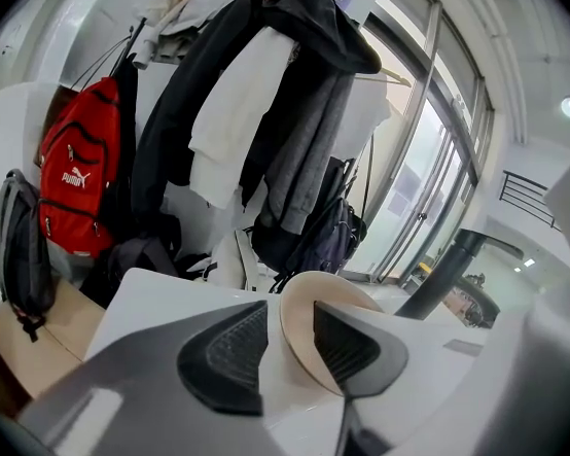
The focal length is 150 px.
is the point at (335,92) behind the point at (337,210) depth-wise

no

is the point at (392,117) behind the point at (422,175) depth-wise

no

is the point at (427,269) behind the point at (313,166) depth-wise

yes

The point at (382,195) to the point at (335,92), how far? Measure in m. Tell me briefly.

approx 1.315 metres

